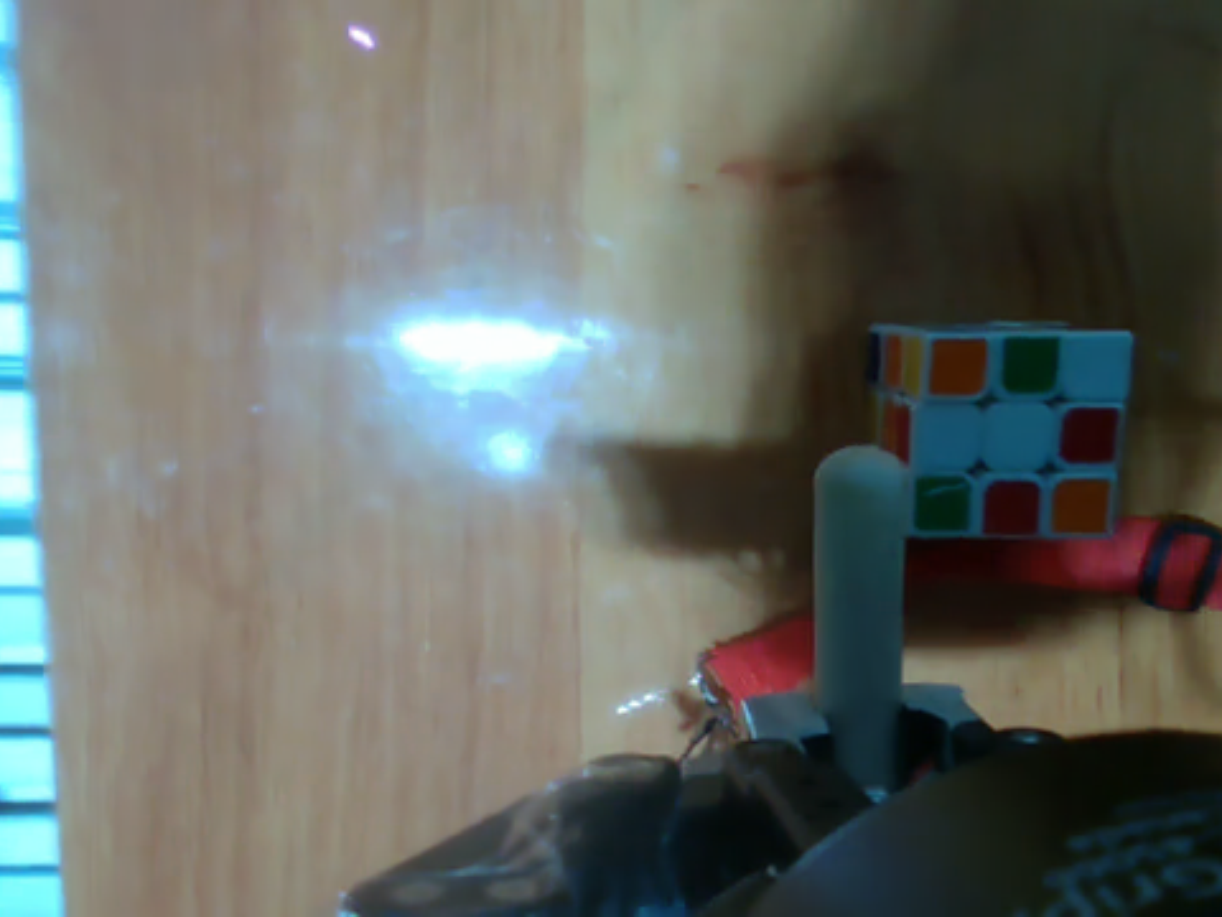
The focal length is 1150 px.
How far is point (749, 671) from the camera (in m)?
0.364
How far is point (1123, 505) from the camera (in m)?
0.364
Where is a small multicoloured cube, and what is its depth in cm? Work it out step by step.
Location: (999, 396)
Edge pixels: (874, 430), (1123, 430)
Size in pixels = 1123 - 874 = 249 px
Actual size: about 6.6 cm
Depth = focal length * actual size / size in pixels = 1150 * 6.6 / 249 = 30.5 cm
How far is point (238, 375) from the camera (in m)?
0.348
